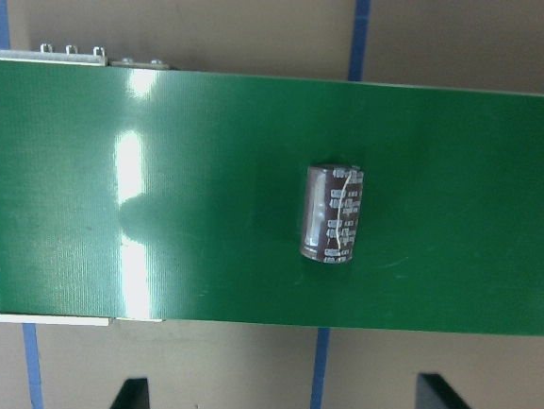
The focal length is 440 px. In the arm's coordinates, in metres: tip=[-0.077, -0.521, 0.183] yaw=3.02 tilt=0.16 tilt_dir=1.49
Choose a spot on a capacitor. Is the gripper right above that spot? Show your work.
Capacitor: pixel (333, 191)
Spot straight below the gripper: (263, 273)
Gap right in the image: about 0.037 m
Gap up in the image: about 0.055 m
Image right, in the arm's axes = (cos(yaw), sin(yaw)) = (cos(3.02), sin(3.02)) = (-0.993, 0.121)
Image up, in the arm's axes = (-sin(yaw), cos(yaw)) = (-0.121, -0.993)
Move = gap right * image right + gap up * image up = 0.037 * (-0.993, 0.121) + 0.055 * (-0.121, -0.993) = (-0.043, -0.050) m
Target = tip + move = (-0.077, -0.521) + (-0.043, -0.050) = (-0.120, -0.571) m
Length of the move = sqrt((-0.043)^2 + (-0.050)^2) = 0.066 m
Lined up (within 0.02 m)? 0.066 >= 0.02, so no
